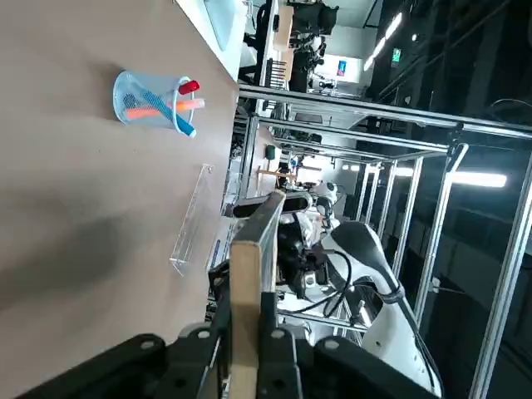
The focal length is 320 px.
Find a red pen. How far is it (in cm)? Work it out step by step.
Location: (191, 86)
Endpoints: (178, 92), (197, 83)
Apparent size = √((197 − 178)² + (92 − 83)²) = 21 px
Real size ≈ 3.2 cm
Depth = focal length × real size ÷ apparent size = 320 × 3.2 ÷ 21 = 48.8 cm
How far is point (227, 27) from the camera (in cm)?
100.6
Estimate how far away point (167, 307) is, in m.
0.886
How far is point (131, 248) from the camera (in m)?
0.626
